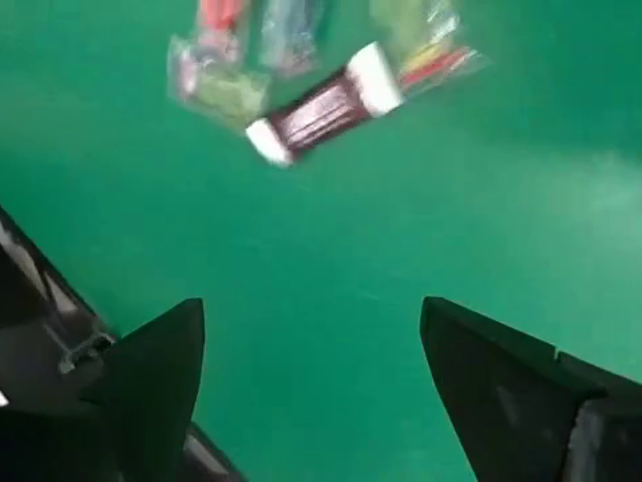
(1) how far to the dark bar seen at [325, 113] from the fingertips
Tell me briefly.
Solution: Straight-line range from the fingertips to the dark bar seen at [325, 113]: 6.1 inches.
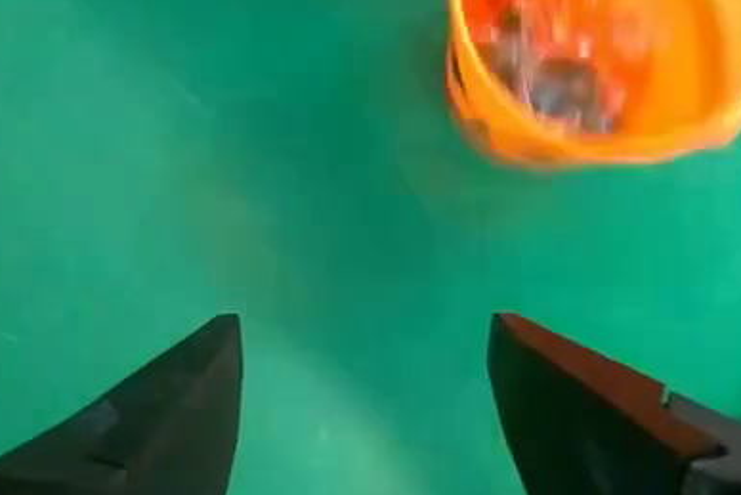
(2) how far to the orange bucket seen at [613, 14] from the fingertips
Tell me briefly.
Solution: Straight-line range from the fingertips to the orange bucket seen at [613, 14]: 11.9 inches.
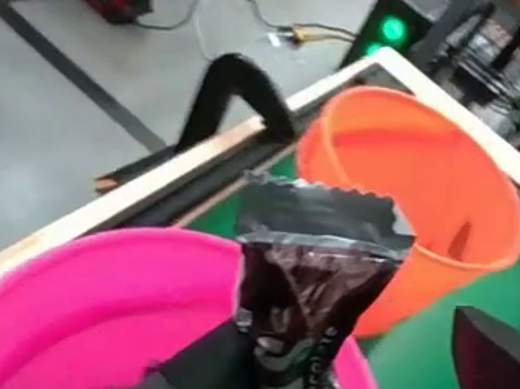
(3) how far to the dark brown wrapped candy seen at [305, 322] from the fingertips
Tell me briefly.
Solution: Straight-line range from the fingertips to the dark brown wrapped candy seen at [305, 322]: 1.2 inches.
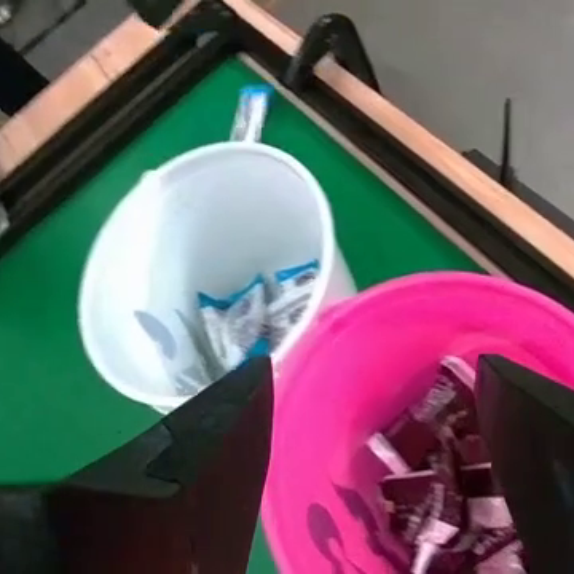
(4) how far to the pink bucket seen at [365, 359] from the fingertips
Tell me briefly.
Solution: Straight-line range from the fingertips to the pink bucket seen at [365, 359]: 5.8 inches.
